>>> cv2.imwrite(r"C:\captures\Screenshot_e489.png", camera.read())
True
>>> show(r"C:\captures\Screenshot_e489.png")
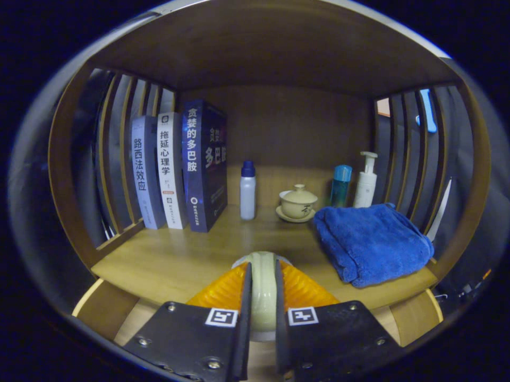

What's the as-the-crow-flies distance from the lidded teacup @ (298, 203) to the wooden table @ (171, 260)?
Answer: 25.4 centimetres
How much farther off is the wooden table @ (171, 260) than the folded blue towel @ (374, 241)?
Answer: 3.6 centimetres
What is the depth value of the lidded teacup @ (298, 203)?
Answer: 33.0 centimetres
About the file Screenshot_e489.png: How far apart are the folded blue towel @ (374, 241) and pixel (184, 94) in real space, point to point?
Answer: 56.5 centimetres
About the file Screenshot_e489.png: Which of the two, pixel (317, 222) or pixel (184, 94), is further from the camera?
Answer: pixel (184, 94)
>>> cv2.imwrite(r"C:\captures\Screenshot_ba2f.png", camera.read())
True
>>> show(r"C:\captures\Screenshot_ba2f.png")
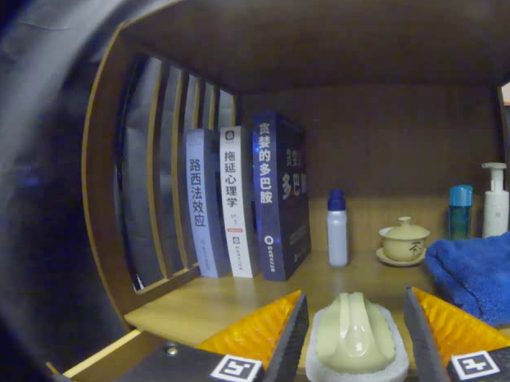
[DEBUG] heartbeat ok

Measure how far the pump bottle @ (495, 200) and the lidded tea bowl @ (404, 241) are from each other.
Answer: 18.0 centimetres
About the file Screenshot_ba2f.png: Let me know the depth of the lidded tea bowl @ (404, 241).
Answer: 33.9 centimetres
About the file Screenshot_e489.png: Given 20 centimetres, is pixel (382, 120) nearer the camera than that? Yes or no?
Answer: no
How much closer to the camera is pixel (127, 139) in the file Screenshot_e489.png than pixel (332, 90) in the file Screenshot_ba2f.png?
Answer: 24.6 centimetres
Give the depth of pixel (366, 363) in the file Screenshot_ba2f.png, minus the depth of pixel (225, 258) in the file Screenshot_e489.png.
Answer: -10.7 centimetres
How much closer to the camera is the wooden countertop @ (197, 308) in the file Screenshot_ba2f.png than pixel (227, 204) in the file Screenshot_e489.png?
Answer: 15.9 centimetres
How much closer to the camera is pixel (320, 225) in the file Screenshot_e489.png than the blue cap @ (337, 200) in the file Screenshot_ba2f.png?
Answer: 13.3 centimetres
